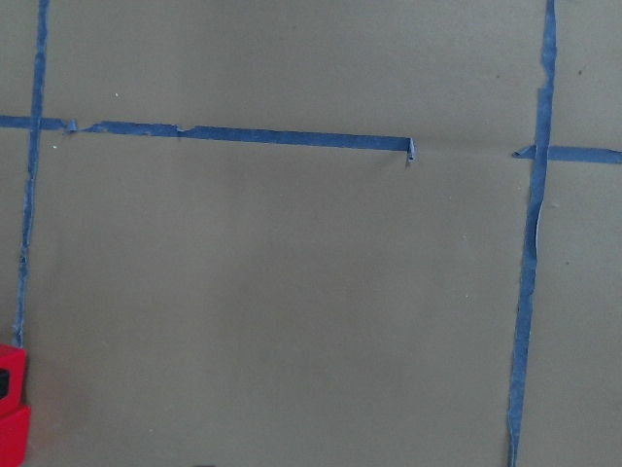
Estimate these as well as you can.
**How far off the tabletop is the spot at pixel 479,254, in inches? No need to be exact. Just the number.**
0

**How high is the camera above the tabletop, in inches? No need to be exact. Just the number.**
13

